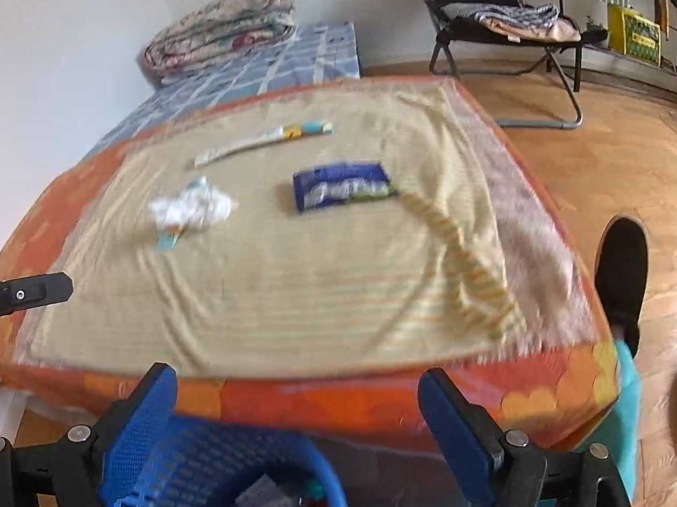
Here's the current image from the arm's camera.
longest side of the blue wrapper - 3 inches
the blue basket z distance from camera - 12 inches
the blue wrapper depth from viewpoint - 11 inches
